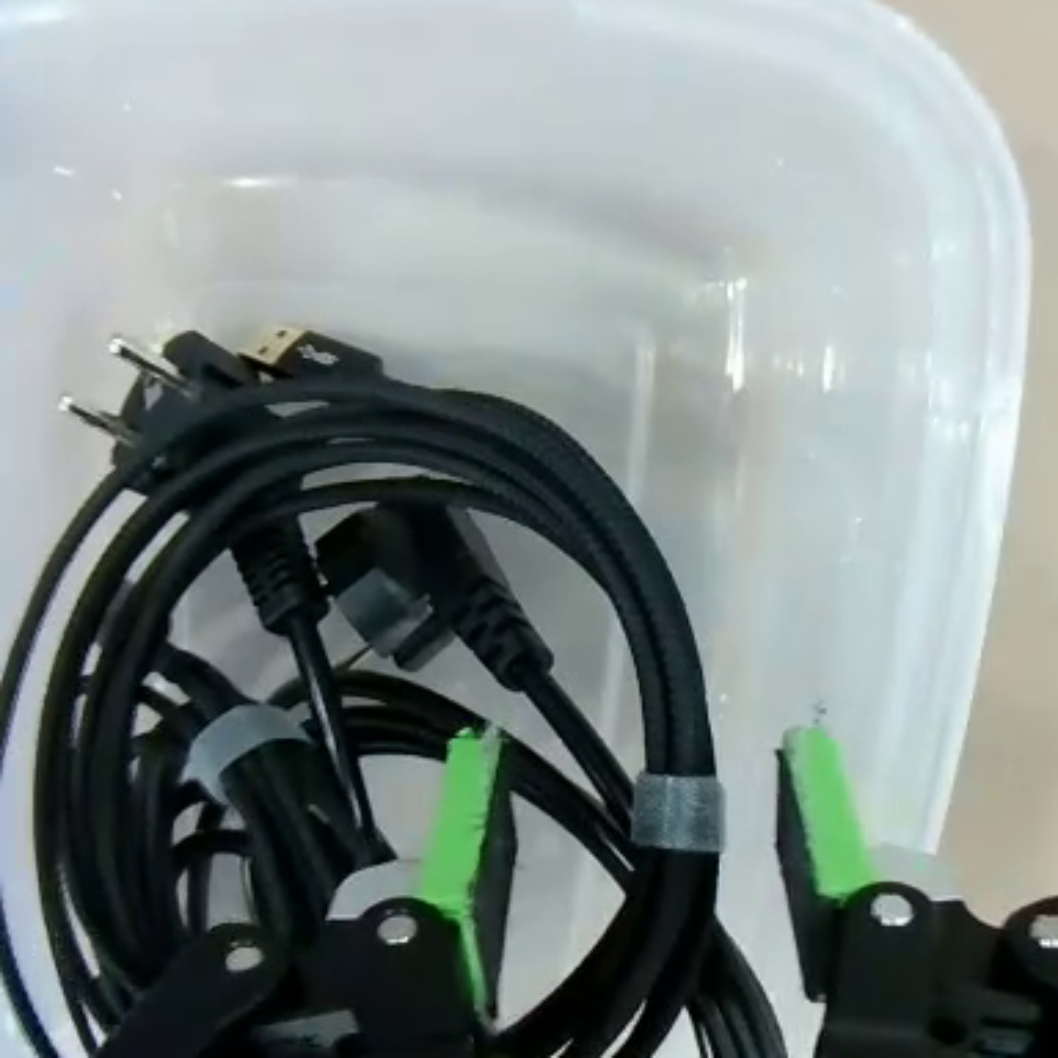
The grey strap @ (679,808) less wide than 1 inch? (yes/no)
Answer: yes
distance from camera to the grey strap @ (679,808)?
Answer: The camera is 6 inches from the grey strap @ (679,808).
